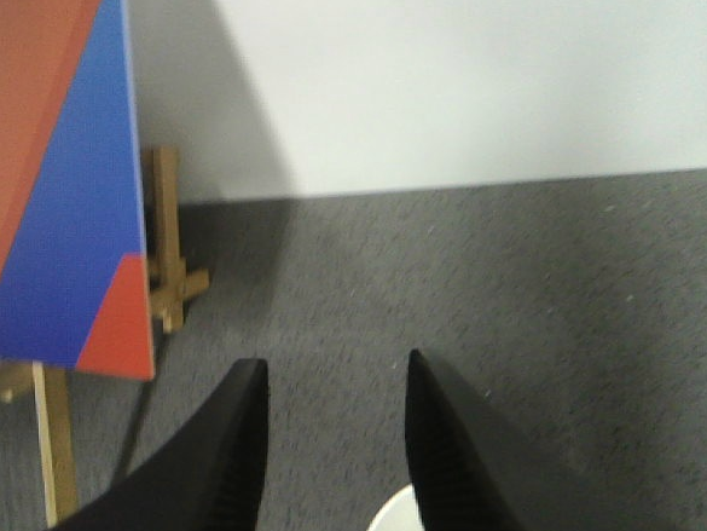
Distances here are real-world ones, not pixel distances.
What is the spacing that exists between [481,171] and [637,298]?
0.155 meters

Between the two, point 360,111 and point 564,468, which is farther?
point 360,111

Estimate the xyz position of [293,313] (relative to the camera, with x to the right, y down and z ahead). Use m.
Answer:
(-0.051, 0.041, 0.501)

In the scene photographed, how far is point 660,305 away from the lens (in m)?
0.412

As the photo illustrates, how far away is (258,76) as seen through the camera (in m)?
0.460

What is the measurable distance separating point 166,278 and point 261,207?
128 millimetres

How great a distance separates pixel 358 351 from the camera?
463 mm

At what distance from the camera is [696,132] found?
426 millimetres

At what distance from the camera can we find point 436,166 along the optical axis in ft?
1.651

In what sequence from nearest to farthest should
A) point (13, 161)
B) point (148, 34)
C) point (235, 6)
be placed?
point (13, 161)
point (235, 6)
point (148, 34)

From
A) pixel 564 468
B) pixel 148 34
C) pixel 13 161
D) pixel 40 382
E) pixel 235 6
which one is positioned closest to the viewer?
pixel 564 468

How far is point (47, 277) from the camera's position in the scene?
0.344 metres

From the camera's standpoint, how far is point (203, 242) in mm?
583

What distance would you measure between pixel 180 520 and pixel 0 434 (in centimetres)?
56.0

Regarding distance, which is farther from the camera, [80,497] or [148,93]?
[148,93]

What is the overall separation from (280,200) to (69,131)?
27.4 cm

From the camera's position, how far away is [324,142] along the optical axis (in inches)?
19.90

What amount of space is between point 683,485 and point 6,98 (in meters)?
0.447

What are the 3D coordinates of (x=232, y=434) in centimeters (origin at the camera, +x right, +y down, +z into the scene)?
(-1.7, 2.4, 8.6)

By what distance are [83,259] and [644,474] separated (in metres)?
0.347

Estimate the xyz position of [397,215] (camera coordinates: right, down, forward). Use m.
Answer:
(0.039, -0.044, 0.525)

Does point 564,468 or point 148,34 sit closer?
point 564,468

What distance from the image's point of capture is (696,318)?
1.316 feet
